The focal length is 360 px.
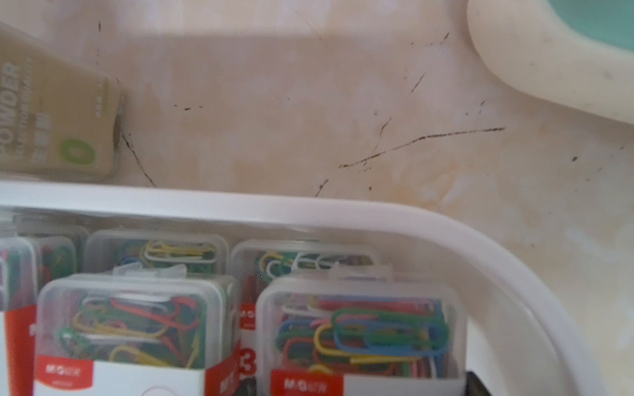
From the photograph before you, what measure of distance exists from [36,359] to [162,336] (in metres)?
0.036

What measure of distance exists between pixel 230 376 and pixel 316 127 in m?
0.089

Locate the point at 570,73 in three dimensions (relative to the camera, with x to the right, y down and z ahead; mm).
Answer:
(82, -37, 106)

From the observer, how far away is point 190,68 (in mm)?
162

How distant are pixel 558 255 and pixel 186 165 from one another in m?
0.153

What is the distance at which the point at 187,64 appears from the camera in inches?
6.39

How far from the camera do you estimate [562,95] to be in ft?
0.375

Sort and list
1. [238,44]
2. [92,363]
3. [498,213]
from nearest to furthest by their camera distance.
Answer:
1. [92,363]
2. [498,213]
3. [238,44]

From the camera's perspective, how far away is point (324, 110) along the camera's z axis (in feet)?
0.483

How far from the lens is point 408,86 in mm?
140

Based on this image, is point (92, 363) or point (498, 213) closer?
point (92, 363)

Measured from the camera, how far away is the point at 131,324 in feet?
0.336

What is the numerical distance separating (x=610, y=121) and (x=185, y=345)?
0.520 feet

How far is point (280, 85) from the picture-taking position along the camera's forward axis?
0.501ft

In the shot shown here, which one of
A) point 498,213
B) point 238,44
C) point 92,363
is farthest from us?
point 238,44

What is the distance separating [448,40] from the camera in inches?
5.42

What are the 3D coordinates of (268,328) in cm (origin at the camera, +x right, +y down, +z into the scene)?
(-1.1, 2.8, 8.6)

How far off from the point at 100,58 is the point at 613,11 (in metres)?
0.193

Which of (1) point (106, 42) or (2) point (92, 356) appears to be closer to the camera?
(2) point (92, 356)

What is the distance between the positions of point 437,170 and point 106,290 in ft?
0.372

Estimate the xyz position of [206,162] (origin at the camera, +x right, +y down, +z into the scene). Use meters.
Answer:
(-0.046, -0.014, 0.158)

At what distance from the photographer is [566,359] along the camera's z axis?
67 millimetres

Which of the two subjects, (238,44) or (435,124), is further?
(238,44)
